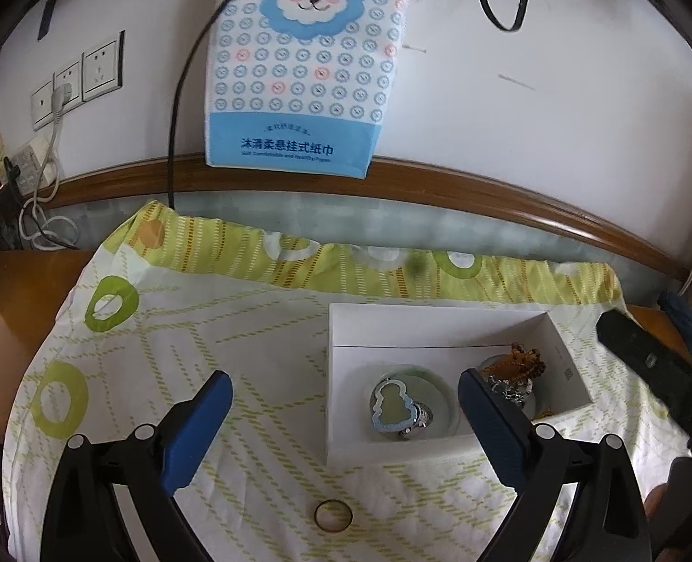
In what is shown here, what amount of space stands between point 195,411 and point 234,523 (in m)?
0.095

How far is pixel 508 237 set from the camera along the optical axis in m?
0.334

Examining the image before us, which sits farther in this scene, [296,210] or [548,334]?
[296,210]

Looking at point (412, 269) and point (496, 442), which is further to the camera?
point (412, 269)

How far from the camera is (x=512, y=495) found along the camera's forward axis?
0.120m

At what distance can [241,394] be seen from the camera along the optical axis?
169 millimetres

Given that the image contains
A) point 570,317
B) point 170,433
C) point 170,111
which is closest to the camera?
point 170,433

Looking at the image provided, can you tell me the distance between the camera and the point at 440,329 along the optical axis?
0.664 feet

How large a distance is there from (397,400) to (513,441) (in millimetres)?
113

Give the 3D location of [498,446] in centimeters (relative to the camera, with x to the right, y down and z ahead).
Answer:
(4.9, 5.2, 6.9)

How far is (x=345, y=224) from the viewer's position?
0.320 m

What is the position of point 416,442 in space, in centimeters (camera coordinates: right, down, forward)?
(3.4, 7.7, 11.6)

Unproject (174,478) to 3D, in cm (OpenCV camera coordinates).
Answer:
(-4.6, 5.2, 5.1)

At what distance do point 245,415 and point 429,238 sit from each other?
0.908 ft

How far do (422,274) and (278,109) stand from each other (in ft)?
0.689

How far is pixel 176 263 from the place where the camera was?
0.258 m

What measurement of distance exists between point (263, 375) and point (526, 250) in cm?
36.9

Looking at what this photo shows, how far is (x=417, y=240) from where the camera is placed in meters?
0.331

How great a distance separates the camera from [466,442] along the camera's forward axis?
4.74 inches

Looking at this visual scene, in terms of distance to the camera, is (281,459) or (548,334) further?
(548,334)

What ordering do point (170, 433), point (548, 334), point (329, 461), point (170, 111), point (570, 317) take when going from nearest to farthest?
point (170, 433), point (329, 461), point (548, 334), point (170, 111), point (570, 317)

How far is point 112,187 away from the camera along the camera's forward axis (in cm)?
25.7

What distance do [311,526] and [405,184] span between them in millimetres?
290
